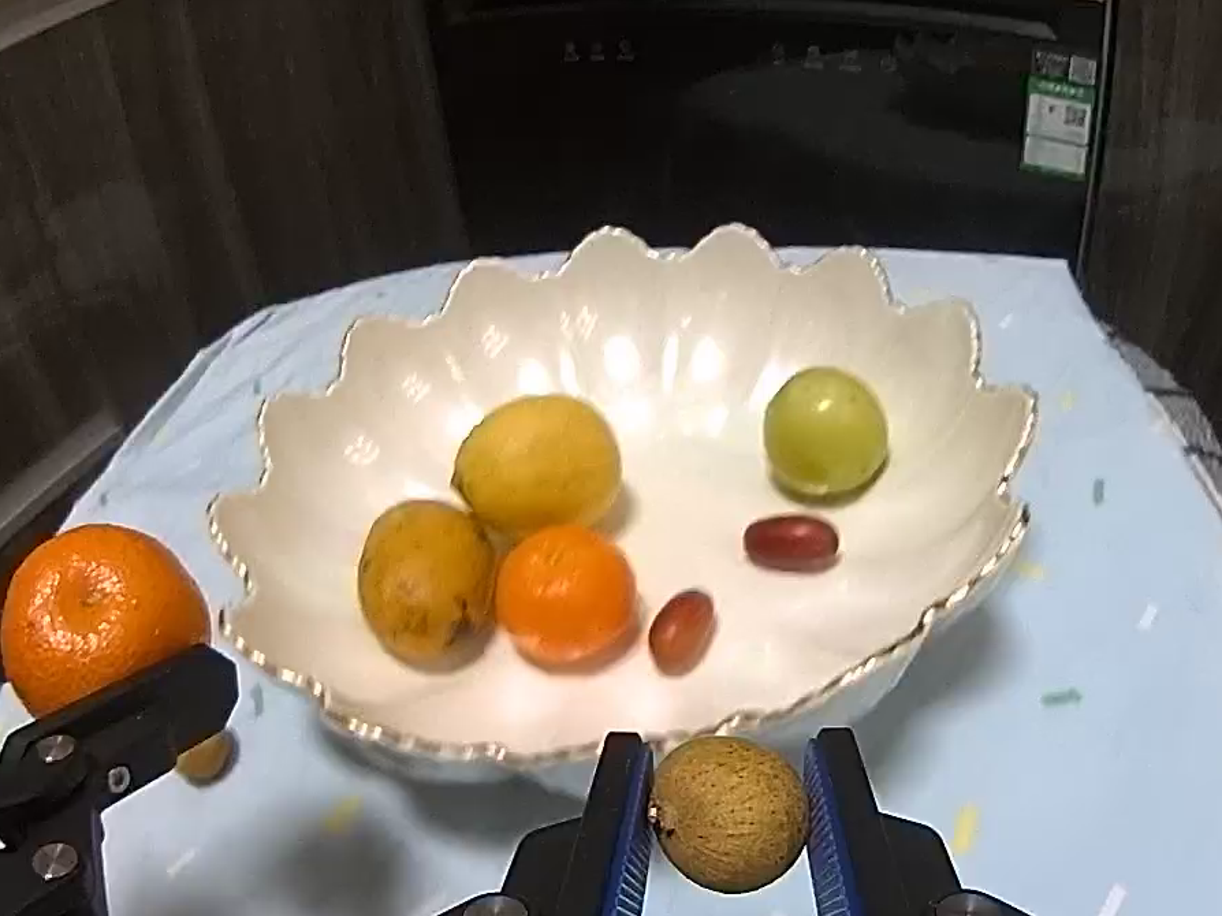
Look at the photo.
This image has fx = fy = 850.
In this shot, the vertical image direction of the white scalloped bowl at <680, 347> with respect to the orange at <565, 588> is up.
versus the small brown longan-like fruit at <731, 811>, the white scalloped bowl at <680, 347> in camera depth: farther
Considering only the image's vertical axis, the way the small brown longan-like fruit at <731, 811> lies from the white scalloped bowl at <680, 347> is down.
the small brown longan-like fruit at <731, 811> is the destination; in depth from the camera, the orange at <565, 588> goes closer
